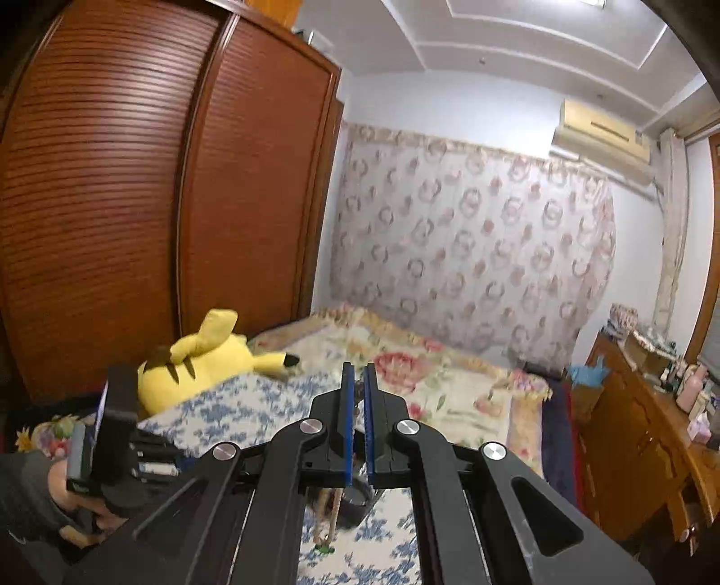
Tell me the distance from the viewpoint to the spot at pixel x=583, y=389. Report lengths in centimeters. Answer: 126.3 centimeters
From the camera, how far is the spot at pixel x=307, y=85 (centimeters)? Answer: 99.8 centimeters
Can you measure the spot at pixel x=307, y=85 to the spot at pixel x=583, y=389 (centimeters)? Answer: 230.6 centimeters
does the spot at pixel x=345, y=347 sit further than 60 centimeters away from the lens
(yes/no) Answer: yes
